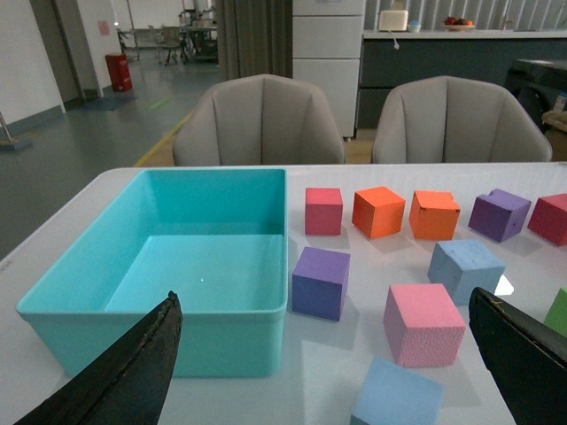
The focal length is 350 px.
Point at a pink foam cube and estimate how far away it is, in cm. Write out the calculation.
Location: (423, 323)
Endpoints: (424, 284), (424, 367)
Apparent size = 367 - 284 = 83 px
Actual size ≈ 8.4 cm
Distance = focal length * actual size / apparent size = 350 * 8.4 / 83 = 35.4 cm
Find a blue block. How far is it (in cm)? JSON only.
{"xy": [396, 396], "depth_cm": 27.7}
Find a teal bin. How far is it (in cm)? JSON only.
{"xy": [199, 234], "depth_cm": 58.8}
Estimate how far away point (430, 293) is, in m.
0.372
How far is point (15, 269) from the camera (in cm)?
51.4
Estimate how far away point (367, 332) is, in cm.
40.9
